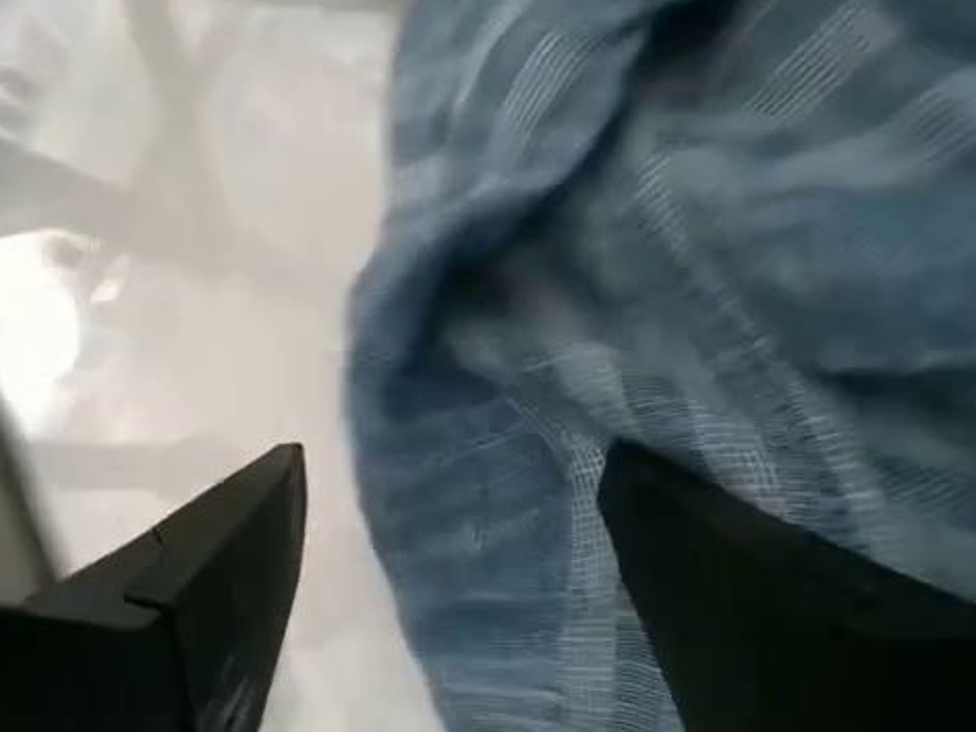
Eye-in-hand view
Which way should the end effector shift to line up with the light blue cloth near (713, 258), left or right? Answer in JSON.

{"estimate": "right"}

